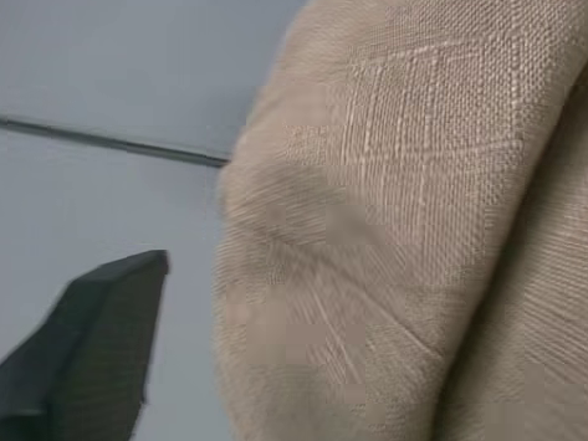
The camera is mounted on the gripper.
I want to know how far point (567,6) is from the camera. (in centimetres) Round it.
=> 7 cm
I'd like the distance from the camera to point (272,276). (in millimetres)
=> 118 mm
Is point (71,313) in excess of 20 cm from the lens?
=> no
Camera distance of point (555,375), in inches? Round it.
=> 3 in
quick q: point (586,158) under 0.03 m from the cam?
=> no
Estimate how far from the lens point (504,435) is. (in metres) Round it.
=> 0.07 m
